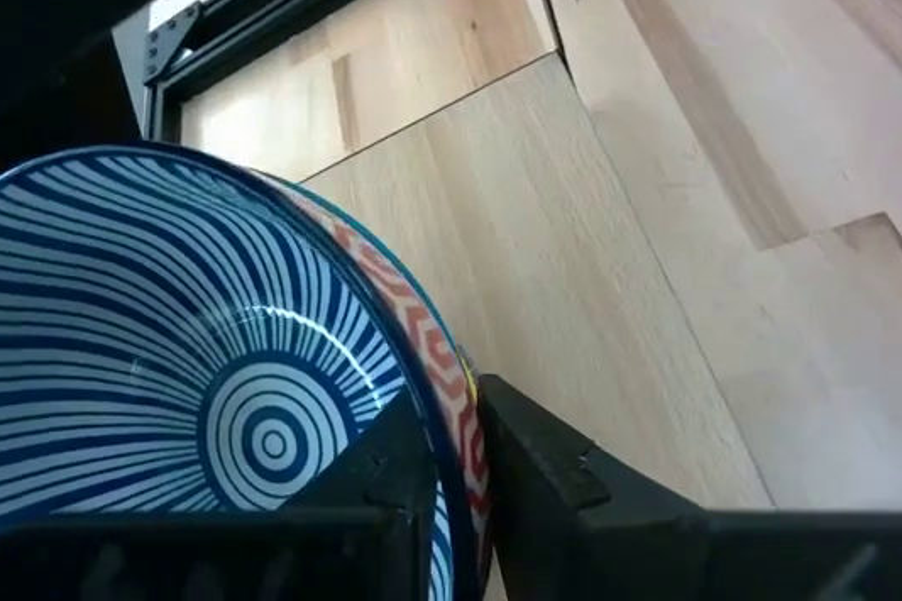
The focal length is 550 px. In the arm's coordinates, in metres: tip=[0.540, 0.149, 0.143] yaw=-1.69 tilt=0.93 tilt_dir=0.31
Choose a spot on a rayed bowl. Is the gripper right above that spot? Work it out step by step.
Rayed bowl: at (148, 364)
Spot straight below the gripper: (456, 397)
Error right in the image ~ -0.087 m
Error up in the image ~ 0.019 m
Image right, in the arm's axes = (cos(yaw), sin(yaw)) = (cos(-1.69), sin(-1.69)) = (-0.119, -0.993)
Image up, in the arm's axes = (-sin(yaw), cos(yaw)) = (0.993, -0.119)
Move = error right * image right + error up * image up = -0.087 * (-0.119, -0.993) + 0.019 * (0.993, -0.119) = (0.029, 0.084) m
Goal = tip + move = (0.540, 0.149) + (0.029, 0.084) = (0.569, 0.233) m
Distance to move = sqrt(0.029**2 + 0.084**2) = 0.089 m
Lined up (within 0.02 m)? 0.089 >= 0.02, so no
